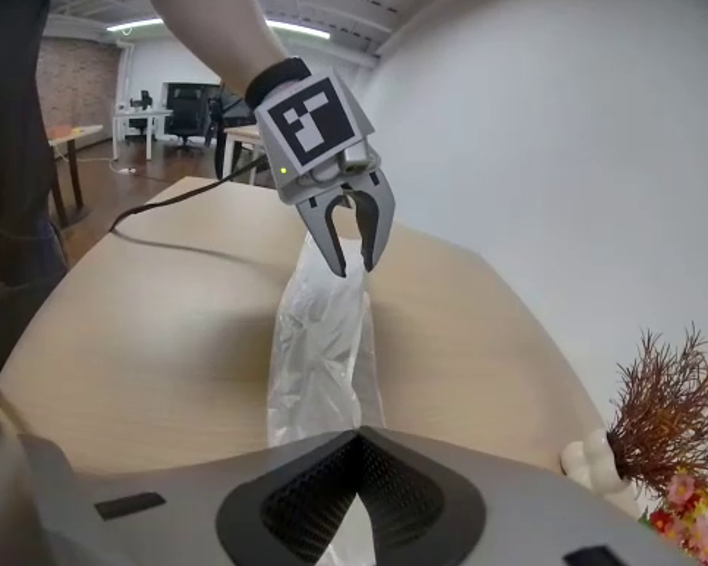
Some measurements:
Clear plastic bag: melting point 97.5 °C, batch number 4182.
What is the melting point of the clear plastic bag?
97.5 °C
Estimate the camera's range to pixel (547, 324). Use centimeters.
53.2 centimeters
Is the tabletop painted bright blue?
No, it's light wood-coloured.
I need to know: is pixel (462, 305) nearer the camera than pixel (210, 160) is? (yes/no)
yes
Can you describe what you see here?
A clear plastic bag lies on a light wooden table between two grippers, with an office in the background and a plant and flowers off to the right.
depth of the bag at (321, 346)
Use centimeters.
23.2 centimeters
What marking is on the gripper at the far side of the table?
It has a black and white square marker made of blocky shapes.
